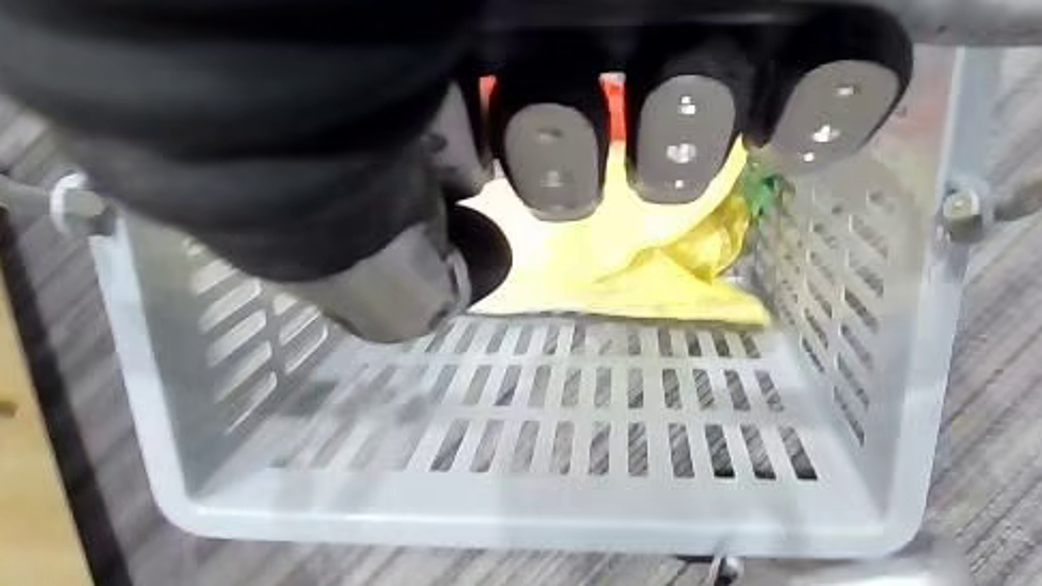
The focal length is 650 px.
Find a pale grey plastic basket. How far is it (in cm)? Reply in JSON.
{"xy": [534, 432], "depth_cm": 27.8}
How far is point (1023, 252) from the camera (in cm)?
60.0
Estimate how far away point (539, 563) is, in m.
0.631
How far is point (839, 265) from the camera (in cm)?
27.1
